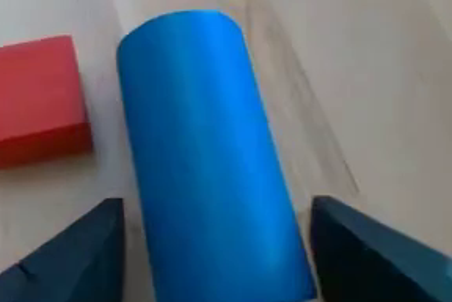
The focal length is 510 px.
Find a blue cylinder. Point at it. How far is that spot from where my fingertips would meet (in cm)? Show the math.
Where the fingertips would meet: at (226, 217), depth ≈ 10.9 cm
Blue cylinder: at (223, 241), depth ≈ 9.4 cm
Ahead = object depth - fingertip depth = 9.4 - 10.9 = -1.5 cm
Right of the fingertips ≈ -0.2 cm
Down from the fingertips ≈ 0.2 cm
Total distance = sqrt(ahead^2 + right^2 + down^2) = sqrt((-1.5)^2 + (-0.2)^2 + 0.2^2) = 1.5 cm
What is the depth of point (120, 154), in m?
0.128
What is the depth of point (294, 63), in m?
0.143
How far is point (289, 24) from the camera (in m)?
0.149
